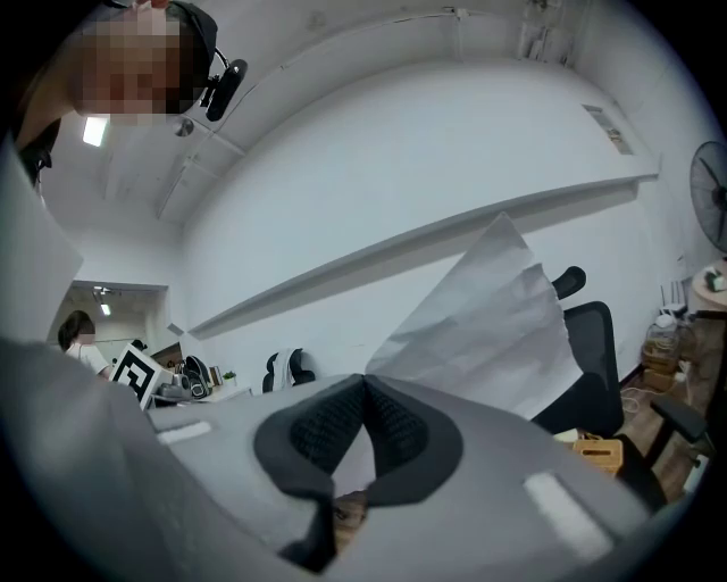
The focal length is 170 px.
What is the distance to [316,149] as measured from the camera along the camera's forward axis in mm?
1108

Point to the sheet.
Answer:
(489, 324)

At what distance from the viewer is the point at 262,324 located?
4.452 ft

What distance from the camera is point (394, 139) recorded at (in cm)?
91.4

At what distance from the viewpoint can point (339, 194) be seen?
0.999 m

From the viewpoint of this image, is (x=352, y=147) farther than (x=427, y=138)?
Yes

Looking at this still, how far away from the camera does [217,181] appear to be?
166.1cm

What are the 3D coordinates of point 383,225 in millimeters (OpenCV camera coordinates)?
(108, -348, 892)

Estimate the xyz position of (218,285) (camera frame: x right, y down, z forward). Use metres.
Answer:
(-1.412, -0.038, 1.382)

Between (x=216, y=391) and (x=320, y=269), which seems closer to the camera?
(x=320, y=269)

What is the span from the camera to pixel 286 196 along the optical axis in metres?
1.150

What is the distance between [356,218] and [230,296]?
1281 mm

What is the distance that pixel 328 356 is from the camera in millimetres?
1136

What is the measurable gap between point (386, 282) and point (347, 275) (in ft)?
0.885

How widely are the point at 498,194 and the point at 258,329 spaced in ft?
6.511

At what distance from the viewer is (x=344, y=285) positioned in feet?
3.692

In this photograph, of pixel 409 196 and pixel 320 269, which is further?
pixel 320 269

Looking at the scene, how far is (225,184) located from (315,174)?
4.837 ft
